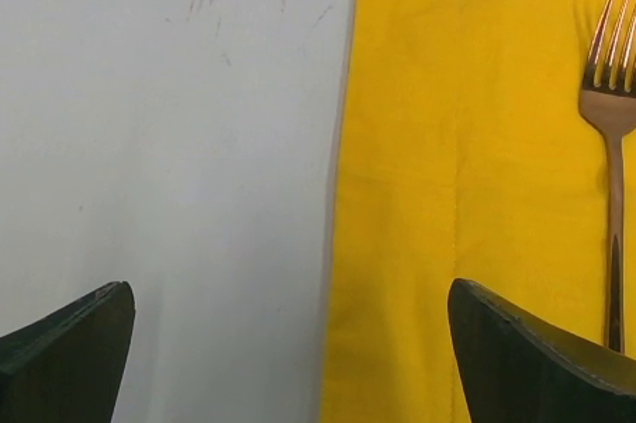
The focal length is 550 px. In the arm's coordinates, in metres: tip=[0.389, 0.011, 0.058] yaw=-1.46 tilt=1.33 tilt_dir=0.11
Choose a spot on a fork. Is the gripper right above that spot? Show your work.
Fork: pixel (609, 85)
Going straight down, the gripper lands at: (289, 337)
Offset right in the image ≈ 0.130 m
Offset up in the image ≈ 0.101 m
Image right, in the arm's axes = (cos(yaw), sin(yaw)) = (cos(-1.46), sin(-1.46)) = (0.111, -0.994)
Image up, in the arm's axes = (-sin(yaw), cos(yaw)) = (0.994, 0.111)
Move = offset right * image right + offset up * image up = 0.130 * (0.111, -0.994) + 0.101 * (0.994, 0.111) = (0.115, -0.118) m
Target = tip + move = (0.389, 0.011) + (0.115, -0.118) = (0.504, -0.107) m
Length of the move = sqrt(0.115^2 + (-0.118)^2) = 0.165 m
Lined up (within 0.02 m)? 0.165 >= 0.02, so no
